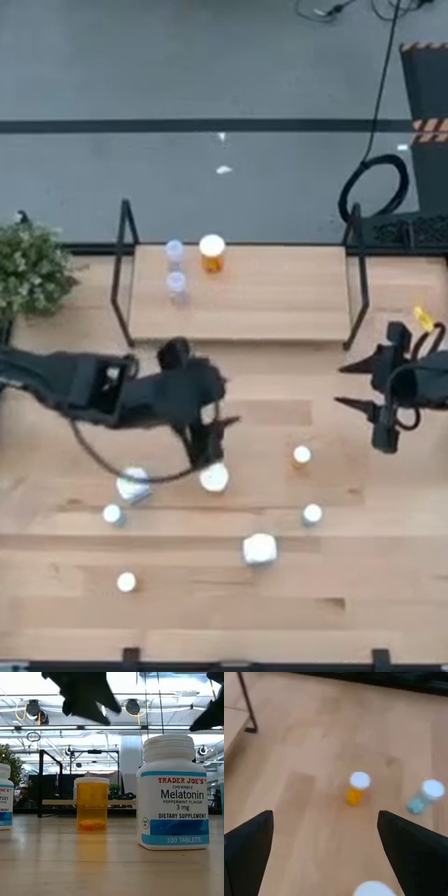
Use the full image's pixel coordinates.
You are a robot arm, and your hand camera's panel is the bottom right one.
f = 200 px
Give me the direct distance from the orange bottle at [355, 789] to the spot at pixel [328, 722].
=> approx. 7.6 in
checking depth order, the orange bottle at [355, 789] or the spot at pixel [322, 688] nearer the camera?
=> the orange bottle at [355, 789]
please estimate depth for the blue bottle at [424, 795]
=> approx. 11.2 in
